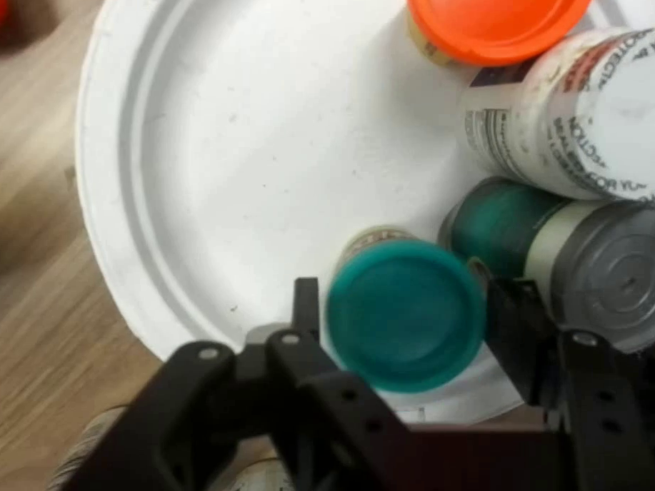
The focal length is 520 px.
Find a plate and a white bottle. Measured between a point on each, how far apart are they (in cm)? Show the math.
Plate: pixel (267, 118), depth ≈ 19.8 cm
White bottle: pixel (603, 120), depth ≈ 11.9 cm
Difference in the image plane ≈ 8.5 cm
Depth difference = 19.8 - 11.9 = 7.9 cm
Total distance = √(difference in the image plane² + depth difference²) = √(8.5² + 7.9²) = 11.6 cm
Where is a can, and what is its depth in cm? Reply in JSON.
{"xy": [603, 252], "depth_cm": 13.5}
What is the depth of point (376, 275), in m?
0.158
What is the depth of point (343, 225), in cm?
20.9
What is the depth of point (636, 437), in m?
0.085
